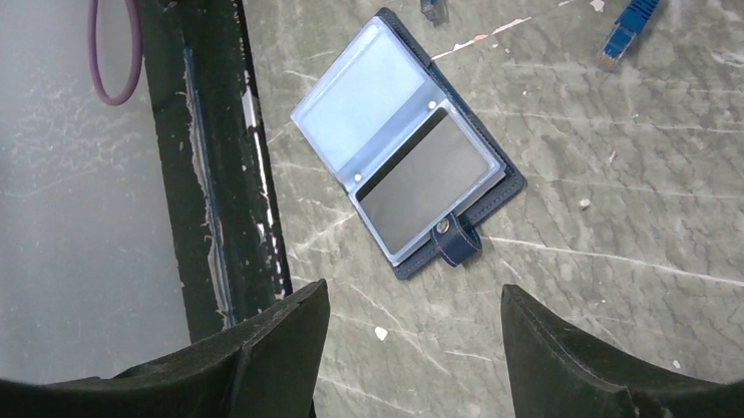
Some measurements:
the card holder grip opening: 100 millimetres
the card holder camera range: 275 millimetres
